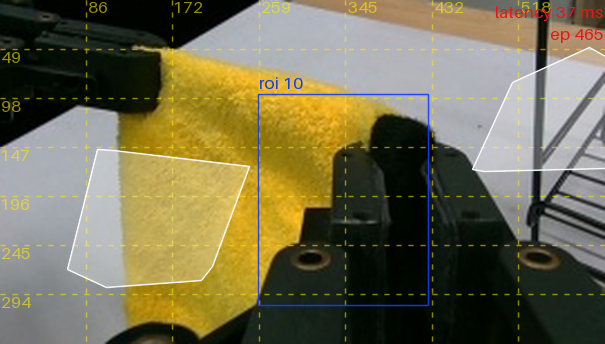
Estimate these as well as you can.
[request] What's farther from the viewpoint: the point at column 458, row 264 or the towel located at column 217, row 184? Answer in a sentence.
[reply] That would be the towel located at column 217, row 184.
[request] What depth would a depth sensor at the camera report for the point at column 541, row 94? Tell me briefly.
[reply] About 20.1 centimetres from the camera.
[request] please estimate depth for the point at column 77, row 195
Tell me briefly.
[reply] Estimated at 42.4 centimetres.
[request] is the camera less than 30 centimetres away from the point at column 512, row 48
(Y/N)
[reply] N
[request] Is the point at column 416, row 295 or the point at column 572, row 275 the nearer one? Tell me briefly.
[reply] The point at column 572, row 275, it seems.
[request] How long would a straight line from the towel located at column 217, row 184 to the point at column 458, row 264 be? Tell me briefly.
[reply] 11.7 centimetres
